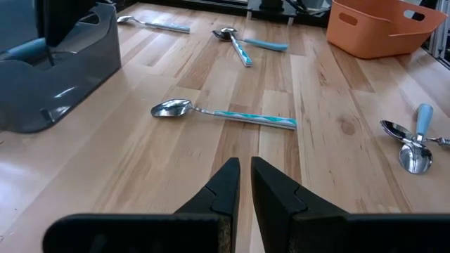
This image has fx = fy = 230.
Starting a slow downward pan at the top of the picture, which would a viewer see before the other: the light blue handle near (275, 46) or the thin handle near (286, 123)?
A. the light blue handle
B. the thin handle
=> A
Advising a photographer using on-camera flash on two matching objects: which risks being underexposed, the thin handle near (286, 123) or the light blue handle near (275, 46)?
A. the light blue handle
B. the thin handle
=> A
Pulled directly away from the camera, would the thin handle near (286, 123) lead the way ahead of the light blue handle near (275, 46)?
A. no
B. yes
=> A
